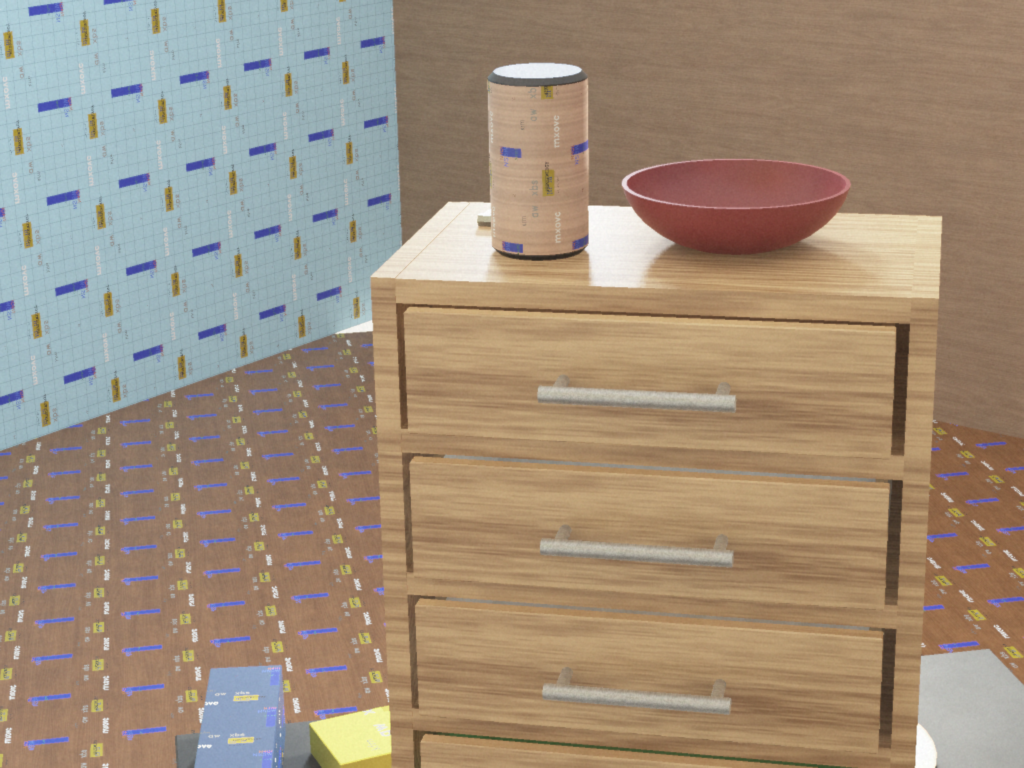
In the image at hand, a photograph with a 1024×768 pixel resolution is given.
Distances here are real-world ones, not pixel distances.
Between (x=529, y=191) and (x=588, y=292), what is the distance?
0.288 ft

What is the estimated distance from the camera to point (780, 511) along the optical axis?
1.275 m

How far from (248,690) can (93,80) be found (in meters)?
3.828

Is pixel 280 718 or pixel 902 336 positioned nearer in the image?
pixel 902 336

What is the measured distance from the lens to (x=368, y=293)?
20.864 feet

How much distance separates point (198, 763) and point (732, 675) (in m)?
0.530

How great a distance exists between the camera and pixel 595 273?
129.5 centimetres

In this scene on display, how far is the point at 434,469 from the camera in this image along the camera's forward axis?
4.318 feet

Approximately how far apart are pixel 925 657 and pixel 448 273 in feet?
2.804

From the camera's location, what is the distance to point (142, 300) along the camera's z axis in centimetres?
560.6

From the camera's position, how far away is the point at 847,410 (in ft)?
4.082

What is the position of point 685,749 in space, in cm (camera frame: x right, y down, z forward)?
(11.8, 24.8, 135.6)

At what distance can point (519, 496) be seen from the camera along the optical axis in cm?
130.9

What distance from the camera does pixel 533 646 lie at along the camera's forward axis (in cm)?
134.2

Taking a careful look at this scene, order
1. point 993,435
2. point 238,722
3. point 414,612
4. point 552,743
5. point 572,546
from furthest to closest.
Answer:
point 993,435 → point 238,722 → point 552,743 → point 414,612 → point 572,546

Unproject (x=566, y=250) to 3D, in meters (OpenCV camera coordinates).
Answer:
(0.036, -0.089, 1.326)

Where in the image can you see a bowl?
(735, 192)

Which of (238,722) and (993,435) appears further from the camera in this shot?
(993,435)
